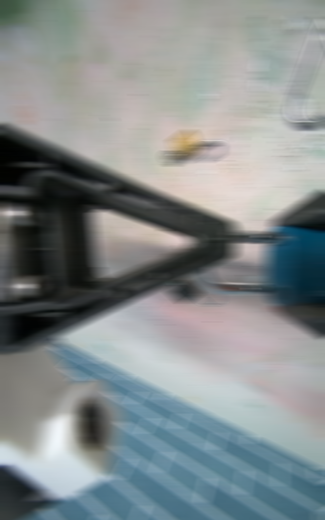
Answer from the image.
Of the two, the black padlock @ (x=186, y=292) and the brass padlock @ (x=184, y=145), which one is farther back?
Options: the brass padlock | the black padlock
the black padlock
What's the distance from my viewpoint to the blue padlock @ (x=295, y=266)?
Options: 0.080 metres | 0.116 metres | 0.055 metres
0.080 metres
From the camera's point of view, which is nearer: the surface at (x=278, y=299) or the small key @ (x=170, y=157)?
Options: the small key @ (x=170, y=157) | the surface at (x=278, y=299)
the surface at (x=278, y=299)
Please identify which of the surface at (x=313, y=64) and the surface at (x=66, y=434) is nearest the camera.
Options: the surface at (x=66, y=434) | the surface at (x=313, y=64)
the surface at (x=66, y=434)
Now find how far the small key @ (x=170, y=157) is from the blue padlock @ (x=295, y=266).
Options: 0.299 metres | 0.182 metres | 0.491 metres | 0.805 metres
0.182 metres
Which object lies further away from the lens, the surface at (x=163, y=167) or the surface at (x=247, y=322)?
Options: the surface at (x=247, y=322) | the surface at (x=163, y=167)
the surface at (x=247, y=322)
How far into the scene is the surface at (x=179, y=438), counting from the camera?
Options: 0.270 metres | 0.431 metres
0.431 metres
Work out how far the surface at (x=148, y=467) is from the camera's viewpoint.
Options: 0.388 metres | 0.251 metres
0.388 metres
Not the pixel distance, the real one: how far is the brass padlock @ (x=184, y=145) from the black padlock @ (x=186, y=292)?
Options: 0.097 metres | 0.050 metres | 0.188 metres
0.188 metres
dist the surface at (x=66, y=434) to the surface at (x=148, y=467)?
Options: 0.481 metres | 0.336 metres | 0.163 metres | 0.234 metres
0.481 metres
